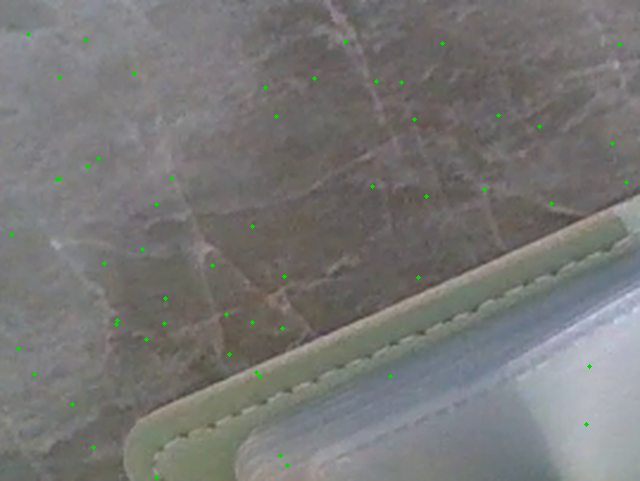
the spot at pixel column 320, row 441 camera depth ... 0.095 meters.
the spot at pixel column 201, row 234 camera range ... 0.099 meters.
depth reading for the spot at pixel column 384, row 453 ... 0.093 meters.
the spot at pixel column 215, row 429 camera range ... 0.104 meters.
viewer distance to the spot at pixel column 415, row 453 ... 0.093 meters.
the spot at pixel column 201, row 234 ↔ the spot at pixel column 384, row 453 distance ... 0.029 meters.
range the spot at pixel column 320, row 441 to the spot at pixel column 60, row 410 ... 0.029 meters.
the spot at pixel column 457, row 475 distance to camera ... 0.093 meters.
